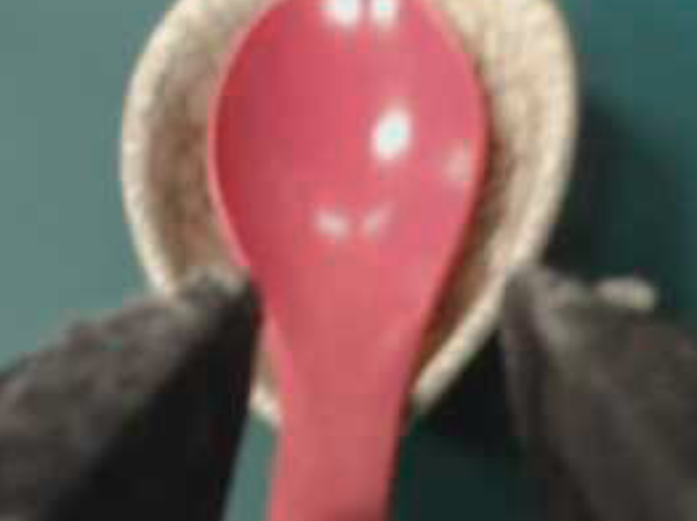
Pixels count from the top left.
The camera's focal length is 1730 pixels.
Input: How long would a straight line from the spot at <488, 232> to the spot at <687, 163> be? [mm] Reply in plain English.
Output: I get 40 mm.
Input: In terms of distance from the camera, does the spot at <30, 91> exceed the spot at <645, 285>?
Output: yes
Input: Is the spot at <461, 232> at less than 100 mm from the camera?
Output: no
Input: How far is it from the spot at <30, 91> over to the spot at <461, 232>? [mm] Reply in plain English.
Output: Roughly 94 mm in a straight line.
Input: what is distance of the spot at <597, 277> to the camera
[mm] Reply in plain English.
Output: 247 mm.
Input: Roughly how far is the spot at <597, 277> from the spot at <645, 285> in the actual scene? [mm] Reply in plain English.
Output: Just about 9 mm.
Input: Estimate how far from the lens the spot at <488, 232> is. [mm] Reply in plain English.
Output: Around 236 mm.
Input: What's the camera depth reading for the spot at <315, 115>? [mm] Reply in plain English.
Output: It's 248 mm away.
